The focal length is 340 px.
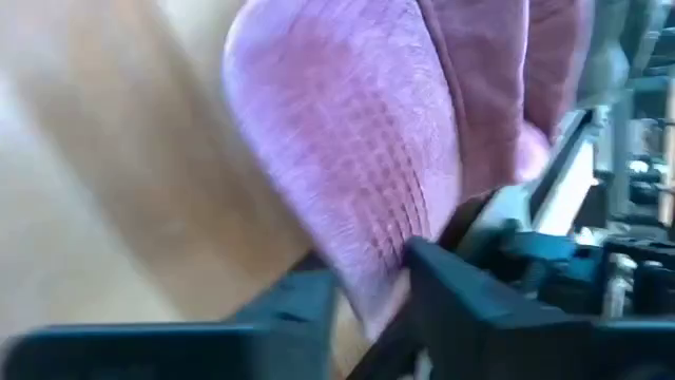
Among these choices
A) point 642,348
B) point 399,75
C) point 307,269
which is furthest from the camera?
point 399,75

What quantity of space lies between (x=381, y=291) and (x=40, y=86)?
107 millimetres

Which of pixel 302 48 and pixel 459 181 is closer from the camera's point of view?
pixel 302 48

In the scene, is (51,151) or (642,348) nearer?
(642,348)

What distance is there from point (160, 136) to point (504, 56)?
123 millimetres

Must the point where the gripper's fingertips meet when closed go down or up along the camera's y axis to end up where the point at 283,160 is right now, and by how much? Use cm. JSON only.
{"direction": "up", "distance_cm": 2.6}

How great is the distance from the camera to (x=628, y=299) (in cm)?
16.4

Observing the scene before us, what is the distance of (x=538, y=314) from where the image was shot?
2.37 inches

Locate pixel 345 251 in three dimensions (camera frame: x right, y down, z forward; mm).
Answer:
(0, 16, 92)

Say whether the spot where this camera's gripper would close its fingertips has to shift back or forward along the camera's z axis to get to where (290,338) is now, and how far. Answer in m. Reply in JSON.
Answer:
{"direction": "back", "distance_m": 0.063}

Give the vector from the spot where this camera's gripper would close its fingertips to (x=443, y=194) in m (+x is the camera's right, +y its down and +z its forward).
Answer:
(0.025, -0.017, 0.011)

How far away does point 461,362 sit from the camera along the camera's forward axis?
67mm

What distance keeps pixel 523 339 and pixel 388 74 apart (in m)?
0.079

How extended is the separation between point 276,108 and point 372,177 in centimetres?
3.3

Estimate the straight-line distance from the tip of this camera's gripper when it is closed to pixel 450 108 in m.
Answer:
0.058

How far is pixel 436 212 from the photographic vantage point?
0.383 ft

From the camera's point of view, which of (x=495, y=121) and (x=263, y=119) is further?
(x=495, y=121)

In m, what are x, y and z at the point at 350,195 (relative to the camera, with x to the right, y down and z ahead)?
(0.002, 0.001, 0.094)

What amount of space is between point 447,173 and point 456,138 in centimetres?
1.5

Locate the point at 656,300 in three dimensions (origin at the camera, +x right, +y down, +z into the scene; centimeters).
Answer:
(13.7, 4.8, 14.8)

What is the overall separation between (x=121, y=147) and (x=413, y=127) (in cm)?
9.0

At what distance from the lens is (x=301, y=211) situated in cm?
8.8

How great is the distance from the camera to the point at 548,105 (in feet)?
0.507

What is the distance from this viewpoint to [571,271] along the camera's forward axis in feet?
0.638

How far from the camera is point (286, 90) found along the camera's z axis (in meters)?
0.089

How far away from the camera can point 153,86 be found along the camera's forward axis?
0.106 m

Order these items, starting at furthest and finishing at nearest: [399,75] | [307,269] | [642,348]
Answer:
[399,75] → [307,269] → [642,348]
